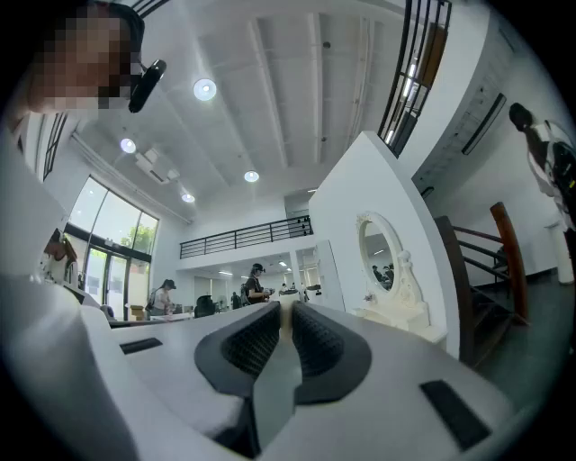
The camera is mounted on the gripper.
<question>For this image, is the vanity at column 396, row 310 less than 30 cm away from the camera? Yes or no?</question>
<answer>No</answer>
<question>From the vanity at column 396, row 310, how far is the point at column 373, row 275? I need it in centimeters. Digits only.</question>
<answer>38.6</answer>
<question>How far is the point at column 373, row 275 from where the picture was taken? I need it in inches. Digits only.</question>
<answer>41.8</answer>
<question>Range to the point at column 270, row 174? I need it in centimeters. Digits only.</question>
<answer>639.3</answer>
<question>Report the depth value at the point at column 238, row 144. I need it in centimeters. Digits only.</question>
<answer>441.3</answer>
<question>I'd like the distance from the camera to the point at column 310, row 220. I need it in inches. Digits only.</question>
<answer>211.2</answer>
